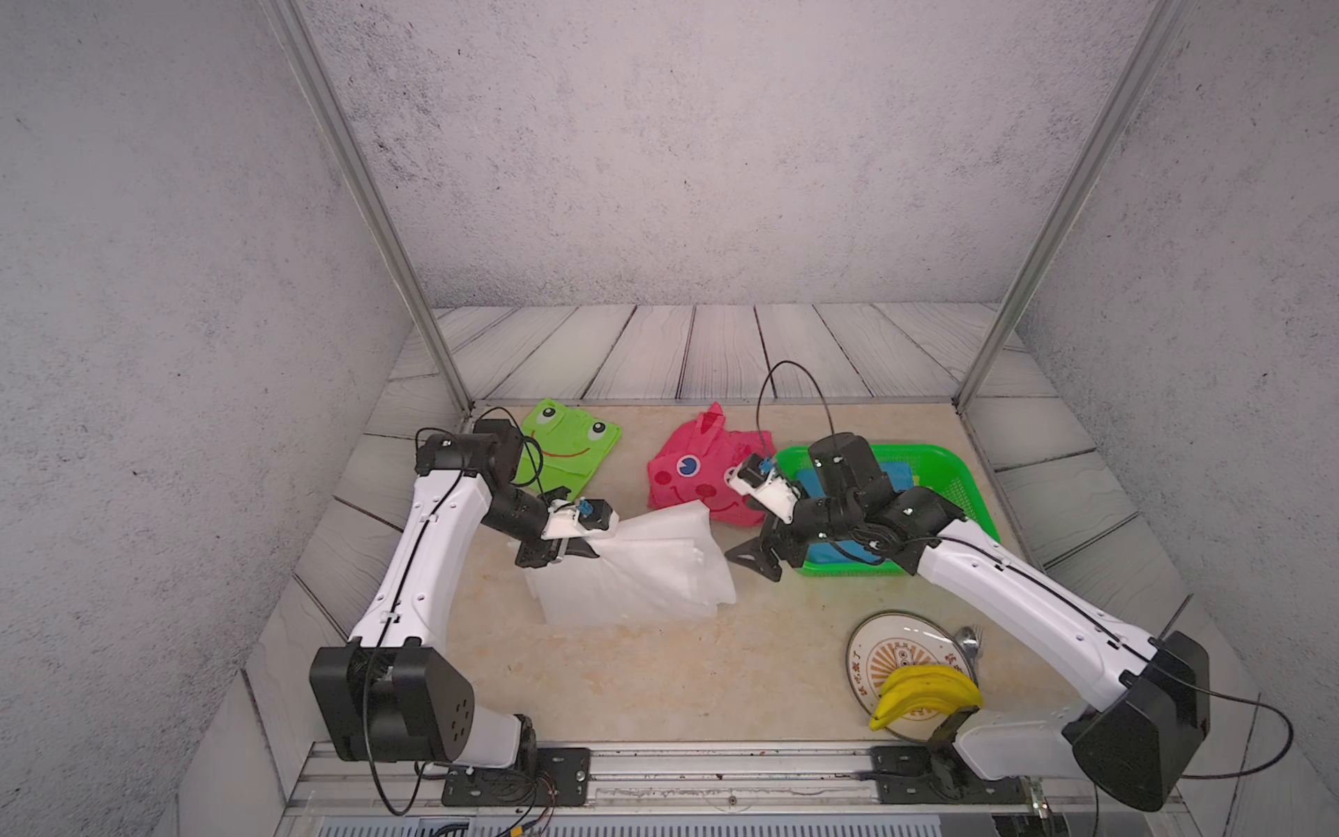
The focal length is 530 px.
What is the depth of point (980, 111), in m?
0.816
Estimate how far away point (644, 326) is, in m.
1.113
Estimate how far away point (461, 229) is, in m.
0.956
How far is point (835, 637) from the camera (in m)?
0.878
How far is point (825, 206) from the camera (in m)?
0.928
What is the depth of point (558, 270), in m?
1.024
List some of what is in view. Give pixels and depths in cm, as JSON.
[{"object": "round patterned plate", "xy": [883, 644], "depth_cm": 86.5}, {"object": "yellow bananas", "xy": [929, 683], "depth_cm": 75.9}]
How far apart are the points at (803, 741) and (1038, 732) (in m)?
0.349
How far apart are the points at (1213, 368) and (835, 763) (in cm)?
72.9
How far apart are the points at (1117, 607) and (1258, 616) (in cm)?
21.4
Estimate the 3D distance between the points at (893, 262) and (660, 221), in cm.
45.1
